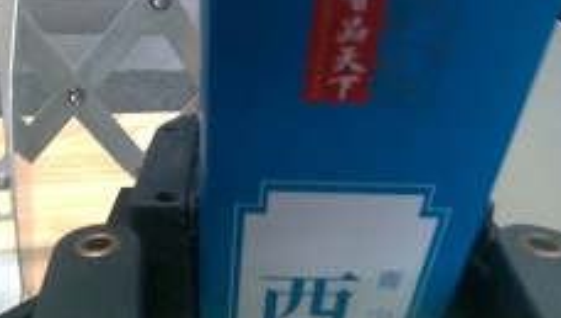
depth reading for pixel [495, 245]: 7.8 cm
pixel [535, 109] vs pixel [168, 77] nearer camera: pixel [535, 109]
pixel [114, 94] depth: 139.3 cm
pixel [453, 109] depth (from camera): 5.9 cm
